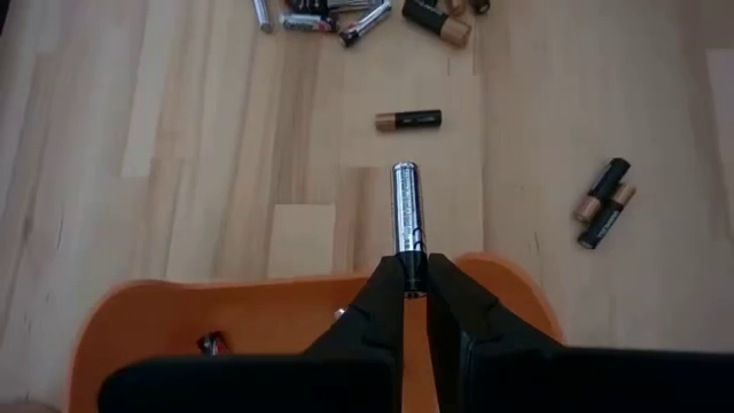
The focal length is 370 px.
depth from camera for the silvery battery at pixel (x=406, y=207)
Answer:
Its depth is about 11.5 cm.
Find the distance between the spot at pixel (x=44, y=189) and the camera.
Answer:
The spot at pixel (x=44, y=189) sits about 27.1 cm away.
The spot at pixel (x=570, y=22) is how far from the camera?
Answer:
It's about 24.8 cm away.
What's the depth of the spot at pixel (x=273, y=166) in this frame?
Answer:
About 25.3 cm from the camera.
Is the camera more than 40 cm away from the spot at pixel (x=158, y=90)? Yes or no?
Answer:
No.
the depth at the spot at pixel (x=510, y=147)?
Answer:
Estimated at 23.6 cm.
